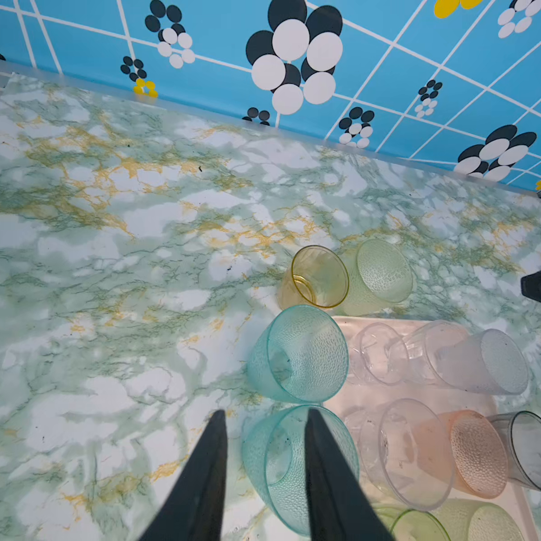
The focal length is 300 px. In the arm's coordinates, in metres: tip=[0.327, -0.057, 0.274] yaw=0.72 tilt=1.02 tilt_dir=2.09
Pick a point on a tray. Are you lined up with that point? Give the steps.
Tray: pixel (355, 397)
Spot straight below the gripper: (183, 433)
Gap right in the picture ≈ 0.209 m
Gap up in the picture ≈ 0.036 m
Picture right, in the arm's axes = (cos(yaw), sin(yaw)) = (cos(0.72), sin(0.72)) = (0.752, 0.659)
Picture up, in the arm's axes = (-sin(yaw), cos(yaw)) = (-0.659, 0.752)
Move = gap right * picture right + gap up * picture up = 0.209 * (0.752, 0.659) + 0.036 * (-0.659, 0.752) = (0.133, 0.165) m
Goal = tip + move = (0.327, -0.057) + (0.133, 0.165) = (0.460, 0.108) m
Length of the move = sqrt(0.133^2 + 0.165^2) = 0.212 m
Lined up (within 0.02 m)? 0.212 >= 0.02, so no
